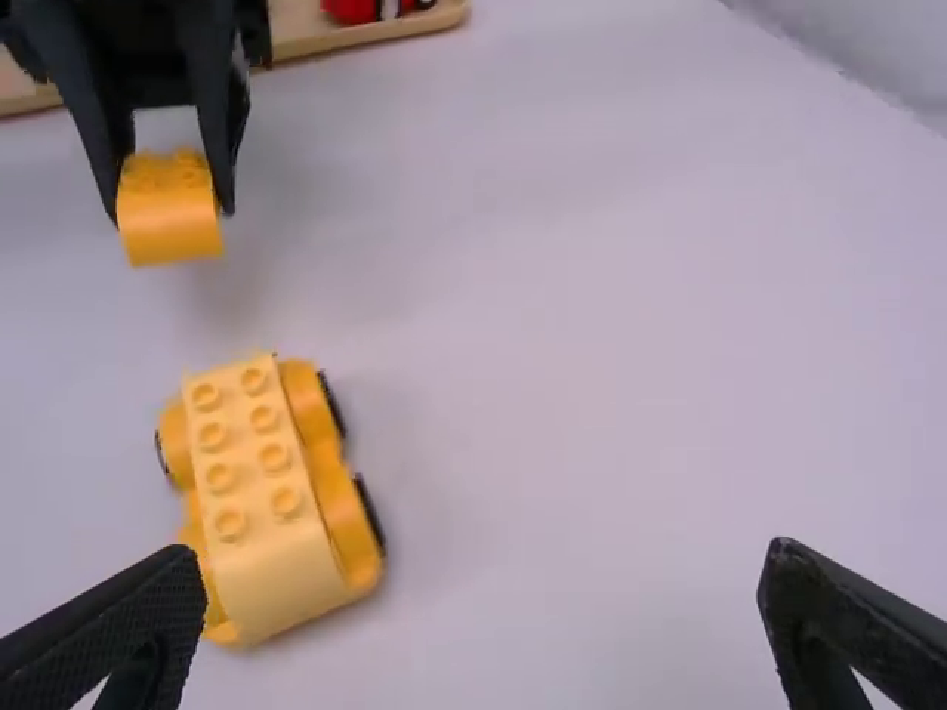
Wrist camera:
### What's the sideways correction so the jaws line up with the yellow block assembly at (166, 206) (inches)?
It comes to 4.3in to the left.

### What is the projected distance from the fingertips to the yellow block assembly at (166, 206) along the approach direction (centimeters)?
Estimated 13.5cm.

